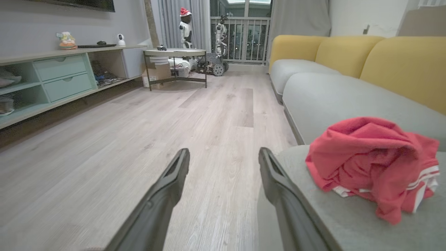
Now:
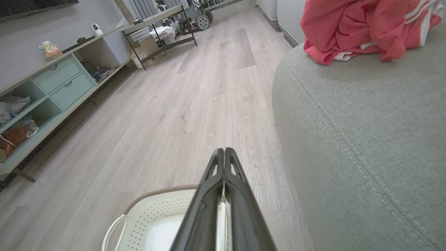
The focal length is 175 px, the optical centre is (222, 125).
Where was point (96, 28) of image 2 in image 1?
[120, 38]
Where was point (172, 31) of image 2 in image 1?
[188, 66]
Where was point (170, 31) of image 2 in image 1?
[187, 66]
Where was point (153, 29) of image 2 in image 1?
[172, 58]
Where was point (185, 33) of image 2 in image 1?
[200, 72]
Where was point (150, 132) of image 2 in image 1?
[128, 160]
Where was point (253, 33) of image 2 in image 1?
[258, 97]
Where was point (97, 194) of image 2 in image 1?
[40, 213]
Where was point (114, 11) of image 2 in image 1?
[144, 30]
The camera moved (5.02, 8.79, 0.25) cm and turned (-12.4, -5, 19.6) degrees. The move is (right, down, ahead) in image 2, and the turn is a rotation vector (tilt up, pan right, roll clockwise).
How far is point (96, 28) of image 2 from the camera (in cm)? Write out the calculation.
Same point in image 1: (120, 38)
Lens distortion: small
Corrected for the turn = (120, 38) rotated by (12.4, 5, -19.6) degrees = (98, 34)
Parallax in y = 34 − 28 = 6 px, too small to triangulate
Depth ≈ 217.6 cm
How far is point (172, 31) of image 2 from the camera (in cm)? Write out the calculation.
Same point in image 1: (188, 66)
Lens distortion: small
Corrected for the turn = (188, 66) rotated by (12.4, 5, -19.6) degrees = (175, 36)
Parallax in y = 36 − 31 = 5 px, too small to triangulate
Depth ≈ 290.7 cm
